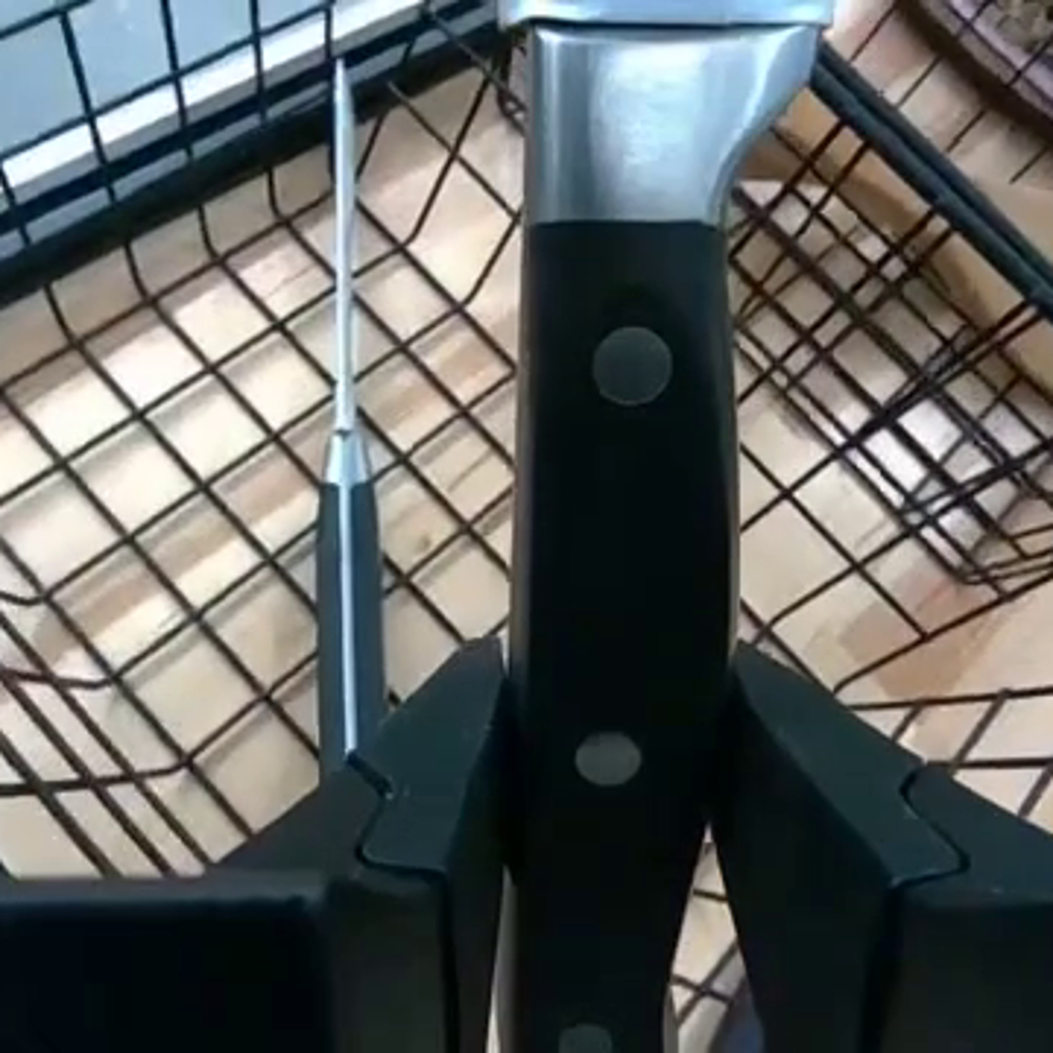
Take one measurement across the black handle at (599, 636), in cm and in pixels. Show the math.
Physical size ≈ 1.9 cm
Edges: (513, 636), (732, 636)
Size in the image = 732 - 513 = 219 px
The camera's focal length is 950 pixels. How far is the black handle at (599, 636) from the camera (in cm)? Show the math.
Distance = focal length × physical size / size in the image = 950 × 1.9 / 219 = 8.2 cm
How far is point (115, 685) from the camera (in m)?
0.244
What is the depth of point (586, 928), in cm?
8.7
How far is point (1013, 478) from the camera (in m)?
0.347
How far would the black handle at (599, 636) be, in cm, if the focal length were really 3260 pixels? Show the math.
Distance = focal length × physical size / size in the image = 3260 × 1.9 / 219 = 28.3 cm
